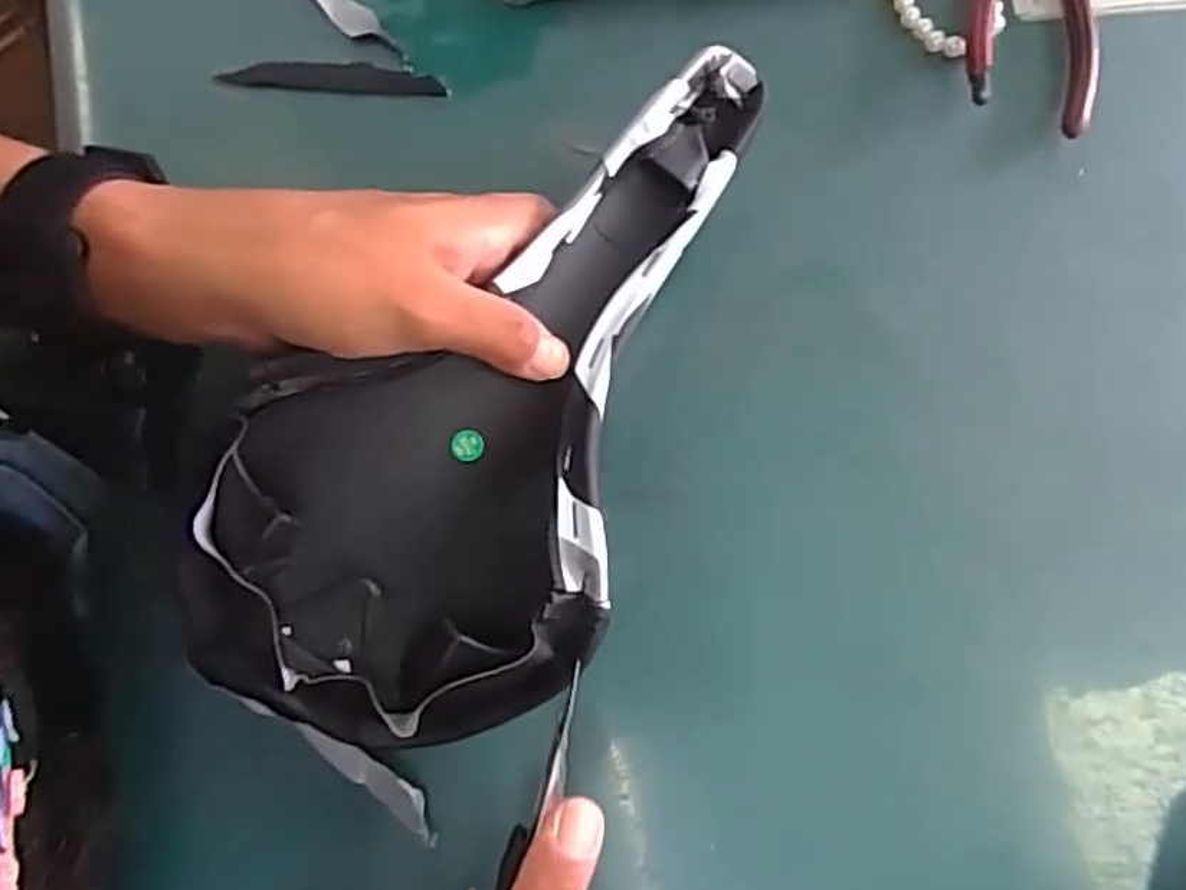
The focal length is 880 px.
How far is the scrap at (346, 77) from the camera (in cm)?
36.0
